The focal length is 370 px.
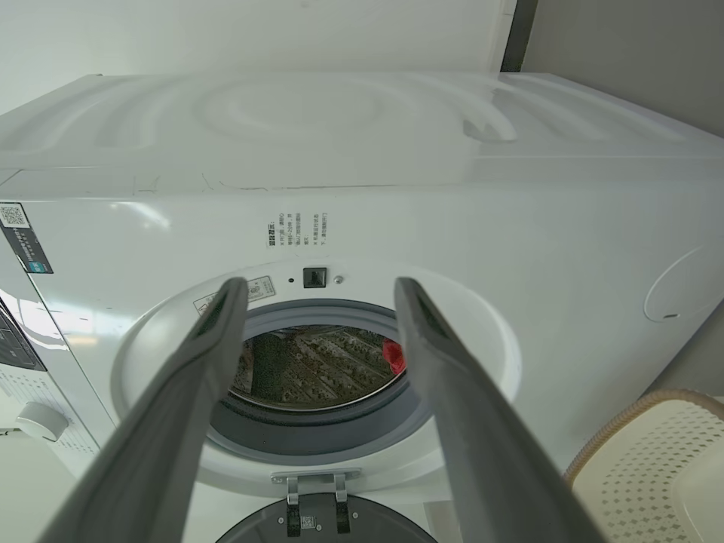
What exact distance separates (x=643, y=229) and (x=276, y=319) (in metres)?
0.348

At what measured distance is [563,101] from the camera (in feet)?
1.830

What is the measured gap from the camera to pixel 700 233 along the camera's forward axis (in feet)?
1.222

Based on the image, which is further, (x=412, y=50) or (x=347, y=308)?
(x=412, y=50)

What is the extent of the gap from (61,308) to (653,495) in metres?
0.746

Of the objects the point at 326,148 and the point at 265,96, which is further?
the point at 265,96

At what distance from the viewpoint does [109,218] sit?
25.9cm

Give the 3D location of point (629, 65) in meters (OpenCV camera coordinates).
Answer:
(0.396, -0.306, 0.581)

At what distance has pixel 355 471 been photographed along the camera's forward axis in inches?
23.94

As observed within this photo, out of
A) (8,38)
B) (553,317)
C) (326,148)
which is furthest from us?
(8,38)

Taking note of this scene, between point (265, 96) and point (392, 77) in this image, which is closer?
point (265, 96)

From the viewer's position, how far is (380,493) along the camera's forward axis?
2.057 ft

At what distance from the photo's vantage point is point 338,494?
1.913ft

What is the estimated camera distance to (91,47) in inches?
25.72

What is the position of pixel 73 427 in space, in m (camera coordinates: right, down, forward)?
(-0.356, 0.194, 0.415)

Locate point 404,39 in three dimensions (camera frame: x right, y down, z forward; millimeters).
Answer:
(86, -475, 764)

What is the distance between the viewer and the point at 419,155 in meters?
0.341

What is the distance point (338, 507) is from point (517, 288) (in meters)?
0.441

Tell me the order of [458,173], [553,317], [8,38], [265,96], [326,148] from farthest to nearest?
[8,38], [265,96], [553,317], [326,148], [458,173]

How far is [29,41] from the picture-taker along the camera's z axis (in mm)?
620

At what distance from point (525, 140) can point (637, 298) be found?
0.663 feet

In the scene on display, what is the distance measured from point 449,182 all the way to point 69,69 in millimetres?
824

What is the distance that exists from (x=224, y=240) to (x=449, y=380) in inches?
9.82
